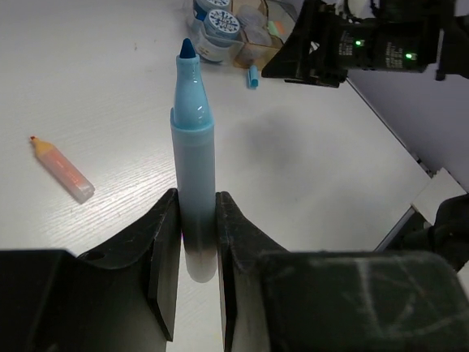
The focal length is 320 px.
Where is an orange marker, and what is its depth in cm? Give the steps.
Pixel: (49, 156)
Edges: (31, 137), (89, 197)
Size in the image = √((89 − 31)² + (197 − 137)²) = 83 px
Real size ≈ 10.3 cm
Depth = focal length × real size ÷ size in the image = 320 × 10.3 ÷ 83 = 39.7 cm
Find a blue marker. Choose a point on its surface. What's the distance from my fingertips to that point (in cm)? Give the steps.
Where the fingertips would meet: at (199, 196), depth ≈ 14.9 cm
Blue marker: at (191, 121), depth ≈ 10.0 cm
Ahead = object depth − fingertip depth = 10.0 − 14.9 = -4.9 cm
Right of the fingertips ≈ 0.0 cm
Down from the fingertips ≈ -2.9 cm
Total distance = √(ahead² + right² + down²) = √((-4.9)² + 0.0² + (-2.9)²) = 5.7 cm
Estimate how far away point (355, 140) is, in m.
0.654
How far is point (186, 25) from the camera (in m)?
0.620
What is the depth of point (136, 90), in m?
0.494
